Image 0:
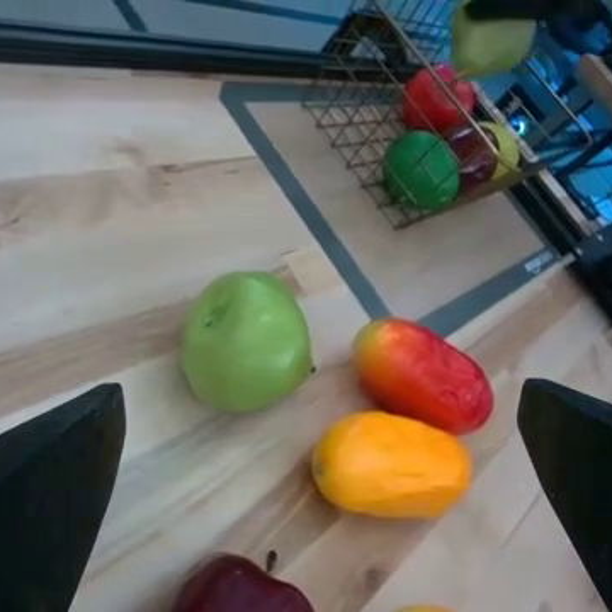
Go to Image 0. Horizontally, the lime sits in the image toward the right.
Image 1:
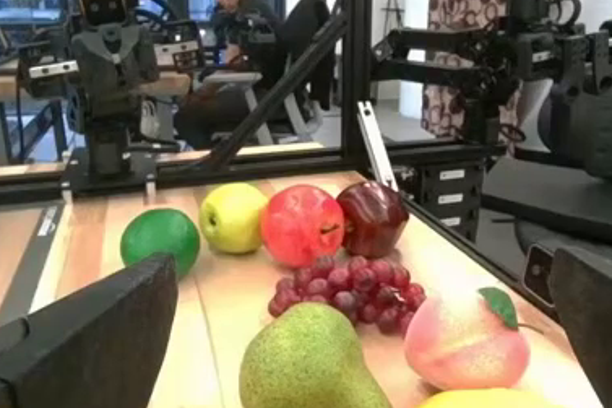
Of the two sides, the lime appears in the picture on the left.
